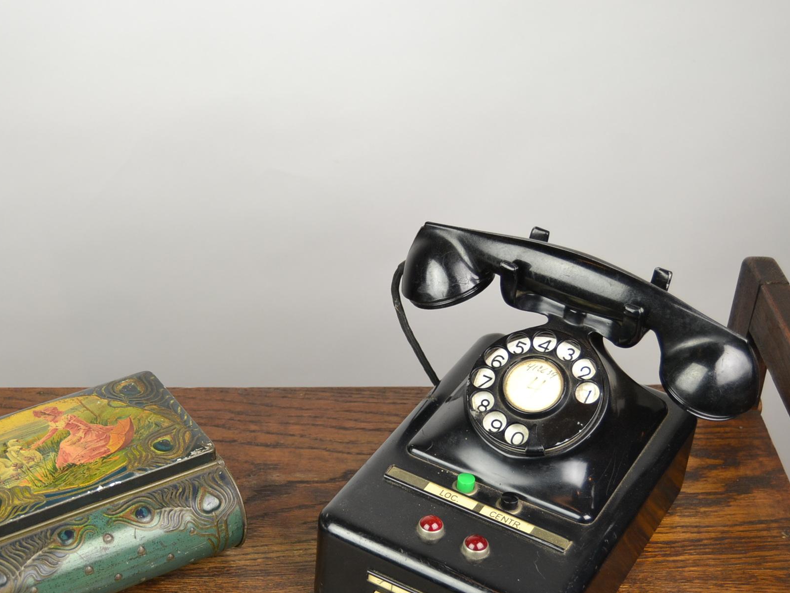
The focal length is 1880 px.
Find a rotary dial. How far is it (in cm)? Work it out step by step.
Location: (536, 391)
Opposite edges: (468, 409), (601, 372)
Span in the image = √((601 - 468)² + (409 - 372)²) = 138 px
True span ≈ 8.1 cm
Depth = focal length · true span / span in the image = 1880 · 8.1 / 138 = 110.3 cm
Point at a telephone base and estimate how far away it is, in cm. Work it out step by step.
Location: (487, 551)
Opposite edges: (316, 575), (658, 523)
Span in the image = √((658 - 316)² + (575 - 523)²) = 346 px
True span ≈ 19.4 cm
Depth = focal length · true span / span in the image = 1880 · 19.4 / 346 = 105.4 cm
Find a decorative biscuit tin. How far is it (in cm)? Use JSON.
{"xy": [67, 502], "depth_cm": 109.1}
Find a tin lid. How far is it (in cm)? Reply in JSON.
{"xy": [55, 458], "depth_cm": 112.2}
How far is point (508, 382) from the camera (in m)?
1.108
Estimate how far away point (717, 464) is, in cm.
124.1
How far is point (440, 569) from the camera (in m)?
1.038
